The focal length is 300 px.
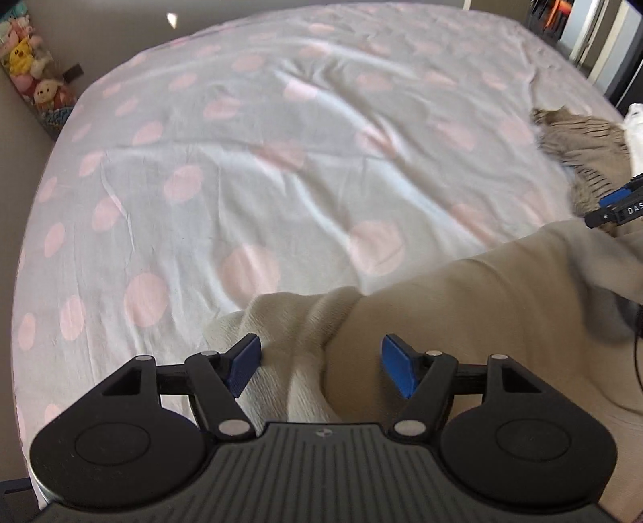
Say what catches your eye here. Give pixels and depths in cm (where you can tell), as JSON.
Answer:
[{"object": "beige sweatshirt", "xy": [462, 322]}, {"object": "bed", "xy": [241, 160], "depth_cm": 38.0}]

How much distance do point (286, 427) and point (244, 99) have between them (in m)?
0.516

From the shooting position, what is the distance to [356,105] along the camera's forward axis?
0.421 metres

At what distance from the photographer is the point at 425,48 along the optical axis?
52.6 centimetres

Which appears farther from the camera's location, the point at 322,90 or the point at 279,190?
the point at 322,90

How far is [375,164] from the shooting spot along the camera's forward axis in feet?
1.216

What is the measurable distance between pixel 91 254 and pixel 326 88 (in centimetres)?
45.6

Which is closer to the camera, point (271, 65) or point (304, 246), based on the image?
point (304, 246)

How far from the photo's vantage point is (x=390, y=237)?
0.328m

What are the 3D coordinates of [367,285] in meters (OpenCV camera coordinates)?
(0.047, 0.018, 0.306)

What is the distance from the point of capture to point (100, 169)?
412 mm

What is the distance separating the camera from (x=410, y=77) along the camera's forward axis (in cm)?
46.4

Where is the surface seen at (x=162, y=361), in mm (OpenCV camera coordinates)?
(-172, 101, 280)

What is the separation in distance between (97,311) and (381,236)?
37.0cm

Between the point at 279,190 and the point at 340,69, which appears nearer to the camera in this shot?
the point at 279,190

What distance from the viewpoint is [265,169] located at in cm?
37.1

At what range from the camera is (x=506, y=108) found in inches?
17.05

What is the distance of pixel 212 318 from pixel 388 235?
21.2cm
